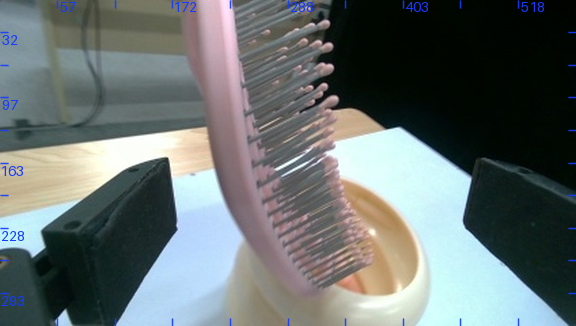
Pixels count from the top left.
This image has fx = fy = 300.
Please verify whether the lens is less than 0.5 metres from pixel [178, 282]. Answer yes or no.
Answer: Yes
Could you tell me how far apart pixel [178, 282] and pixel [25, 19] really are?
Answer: Straight line: 2.605 metres.
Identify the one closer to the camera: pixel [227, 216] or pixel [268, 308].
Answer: Pixel [268, 308] is the nearer one.
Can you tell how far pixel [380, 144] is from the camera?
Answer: 0.457 metres, roughly.
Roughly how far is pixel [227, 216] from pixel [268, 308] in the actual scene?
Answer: Just about 0.131 metres.
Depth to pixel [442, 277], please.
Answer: Depth: 0.280 metres.
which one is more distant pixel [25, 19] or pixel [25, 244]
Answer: Farther: pixel [25, 19]
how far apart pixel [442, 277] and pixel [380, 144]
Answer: Best guess: 0.225 metres.
